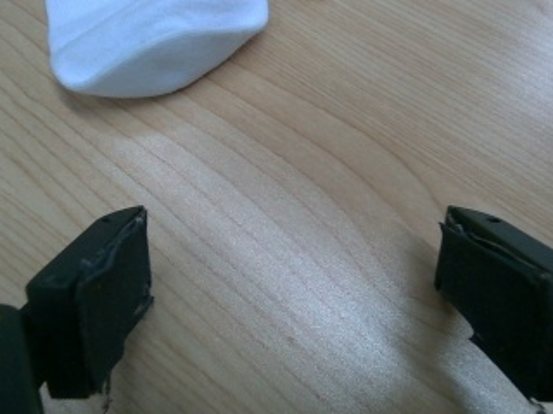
In this image, the depth of point [481, 19] is roughly 15 centimetres.
Between point [457, 42] and point [305, 394], the one lying at greater depth is point [457, 42].
Of point [63, 116] and point [280, 280], the camera is closer to point [280, 280].
The z-distance from the camera to point [489, 180] is 12 centimetres.
